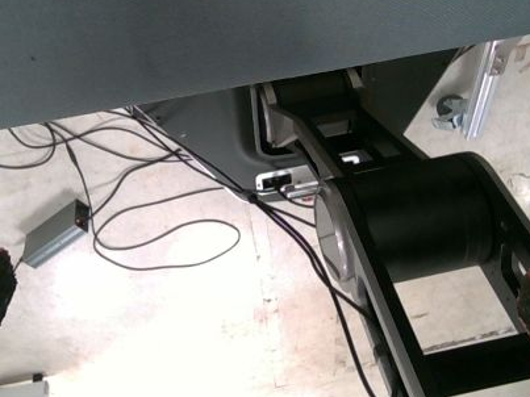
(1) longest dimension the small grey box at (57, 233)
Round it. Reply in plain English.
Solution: 0.2 m or so.
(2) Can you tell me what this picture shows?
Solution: It looks down past a dark grey surface at black and silver machinery, with dark cables and a grey box on a pale, scuffed floor.
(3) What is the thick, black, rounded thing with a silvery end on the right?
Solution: It looks like a cylindrical part of a machine, possibly a motor or a joint housing.
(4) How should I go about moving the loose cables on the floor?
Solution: Lift them gently without tugging on their connections, and keep them clear of the machinery.
